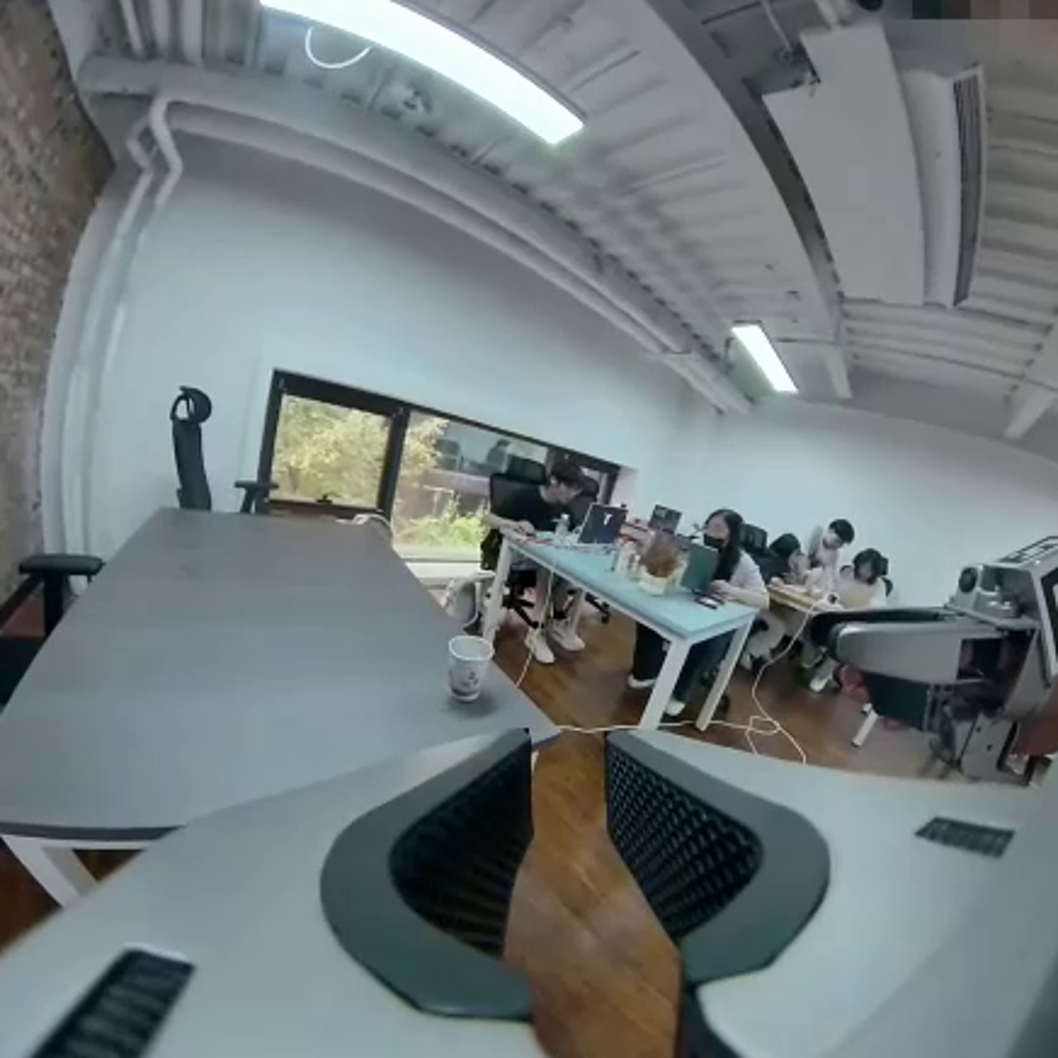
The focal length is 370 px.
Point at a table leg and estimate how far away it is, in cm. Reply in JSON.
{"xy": [724, 675], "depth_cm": 181.0}
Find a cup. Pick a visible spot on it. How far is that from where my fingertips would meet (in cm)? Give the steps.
Where the fingertips would meet: pixel (596, 719), depth: about 11.0 cm
Cup: pixel (469, 653), depth: about 59.2 cm
Ahead = object depth - fingertip depth = 59.2 - 11.0 = 48.2 cm
Right of the fingertips: about -17.8 cm
Down from the fingertips: about 12.1 cm
Total distance = sqrt(ahead^2 + right^2 + down^2) = sqrt(48.2^2 + (-17.8)^2 + 12.1^2) = 52.8 cm
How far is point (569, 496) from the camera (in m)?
2.20
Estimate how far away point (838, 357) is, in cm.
246.4
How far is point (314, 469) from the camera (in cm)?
212.5
